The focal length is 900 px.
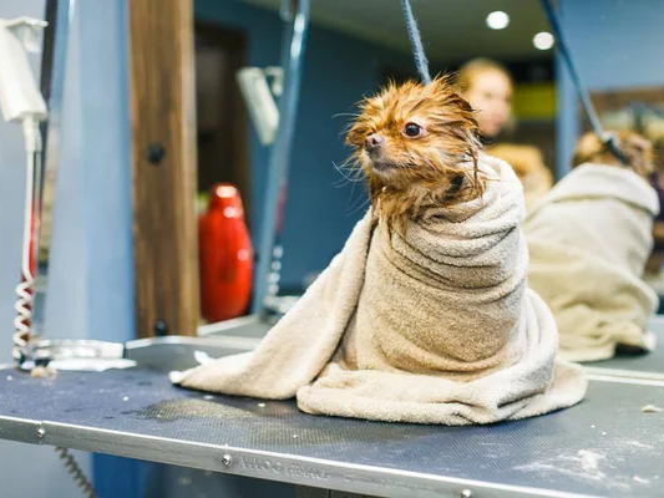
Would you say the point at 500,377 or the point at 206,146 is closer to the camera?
the point at 500,377

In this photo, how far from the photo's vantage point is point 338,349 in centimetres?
128

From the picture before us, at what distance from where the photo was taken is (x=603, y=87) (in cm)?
194

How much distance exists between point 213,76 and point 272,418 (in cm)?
145

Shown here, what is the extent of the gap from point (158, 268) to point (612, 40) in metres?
1.07

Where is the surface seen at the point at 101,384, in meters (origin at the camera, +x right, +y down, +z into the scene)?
(-0.37, 0.22, 1.44)

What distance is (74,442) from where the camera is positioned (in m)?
1.14

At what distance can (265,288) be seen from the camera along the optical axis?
7.38 ft

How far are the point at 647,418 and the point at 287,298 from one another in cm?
119

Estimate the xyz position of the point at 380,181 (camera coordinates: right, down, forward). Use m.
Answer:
(0.06, -0.08, 1.12)

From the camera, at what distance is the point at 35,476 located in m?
1.76

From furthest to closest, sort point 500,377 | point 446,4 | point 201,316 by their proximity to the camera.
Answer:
point 201,316
point 446,4
point 500,377

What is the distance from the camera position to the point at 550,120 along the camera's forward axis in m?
2.08

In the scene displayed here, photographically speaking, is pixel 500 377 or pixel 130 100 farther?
pixel 130 100

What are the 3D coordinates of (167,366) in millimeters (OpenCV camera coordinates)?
(-291, 208, 1587)

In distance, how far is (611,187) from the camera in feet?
5.93

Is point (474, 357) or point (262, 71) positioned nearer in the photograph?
point (474, 357)

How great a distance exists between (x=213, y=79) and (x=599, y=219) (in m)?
1.16

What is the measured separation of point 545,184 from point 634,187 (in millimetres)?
180

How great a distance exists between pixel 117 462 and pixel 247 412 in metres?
0.73

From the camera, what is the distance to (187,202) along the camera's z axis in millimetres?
1928

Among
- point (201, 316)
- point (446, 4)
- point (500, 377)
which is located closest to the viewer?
point (500, 377)

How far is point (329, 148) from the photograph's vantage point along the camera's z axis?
1938mm
